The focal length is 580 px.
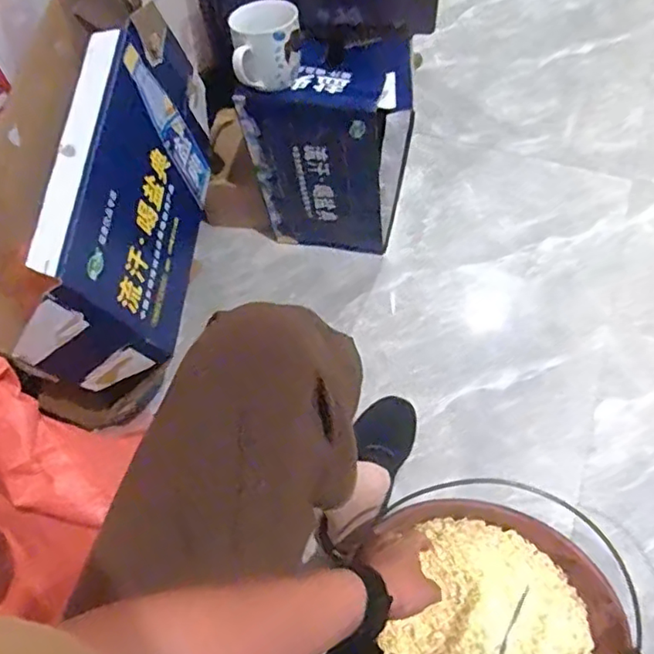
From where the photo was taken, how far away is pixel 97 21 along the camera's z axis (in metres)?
0.700

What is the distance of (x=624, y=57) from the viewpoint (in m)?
1.273

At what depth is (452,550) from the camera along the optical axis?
26.05 inches

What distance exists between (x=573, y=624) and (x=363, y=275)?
0.590 m

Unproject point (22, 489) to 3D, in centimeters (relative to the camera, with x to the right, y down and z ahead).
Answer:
(-28.8, 15.4, 55.3)

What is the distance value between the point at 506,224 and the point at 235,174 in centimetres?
48.7

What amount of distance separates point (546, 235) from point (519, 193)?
107 millimetres

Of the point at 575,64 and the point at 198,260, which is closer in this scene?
the point at 198,260

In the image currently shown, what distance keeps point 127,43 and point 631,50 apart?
1118mm

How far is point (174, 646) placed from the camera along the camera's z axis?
0.296 metres

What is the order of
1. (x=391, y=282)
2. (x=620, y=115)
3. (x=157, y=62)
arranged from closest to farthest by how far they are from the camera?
1. (x=157, y=62)
2. (x=391, y=282)
3. (x=620, y=115)

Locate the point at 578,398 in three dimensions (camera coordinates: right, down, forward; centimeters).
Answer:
(37.9, 10.7, 87.6)

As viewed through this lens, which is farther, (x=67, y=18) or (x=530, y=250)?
(x=530, y=250)

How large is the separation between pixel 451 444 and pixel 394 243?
0.363 metres

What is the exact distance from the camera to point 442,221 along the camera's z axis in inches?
41.47

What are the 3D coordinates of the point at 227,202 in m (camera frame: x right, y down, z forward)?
(-0.170, -0.212, 0.994)

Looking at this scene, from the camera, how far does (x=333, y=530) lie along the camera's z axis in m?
0.709

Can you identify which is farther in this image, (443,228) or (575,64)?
(575,64)

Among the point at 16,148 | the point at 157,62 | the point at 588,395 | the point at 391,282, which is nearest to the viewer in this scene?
the point at 16,148

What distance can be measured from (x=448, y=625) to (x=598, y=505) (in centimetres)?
31.0

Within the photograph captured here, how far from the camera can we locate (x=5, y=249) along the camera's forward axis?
612 millimetres

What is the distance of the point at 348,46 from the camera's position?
0.856m

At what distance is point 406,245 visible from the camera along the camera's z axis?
1.020 metres
